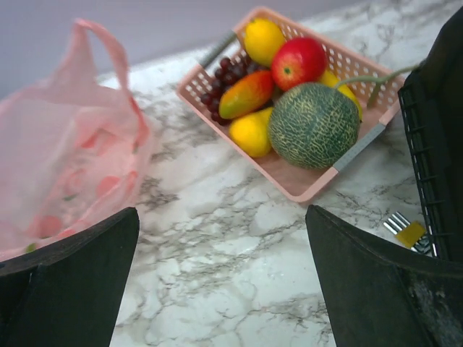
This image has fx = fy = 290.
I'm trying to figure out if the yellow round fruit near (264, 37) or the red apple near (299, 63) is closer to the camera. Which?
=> The red apple.
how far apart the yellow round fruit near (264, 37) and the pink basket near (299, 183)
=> ~24.2 centimeters.
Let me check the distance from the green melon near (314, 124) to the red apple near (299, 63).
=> ~10.8 centimeters.
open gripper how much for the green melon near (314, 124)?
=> ~10.5 centimeters.
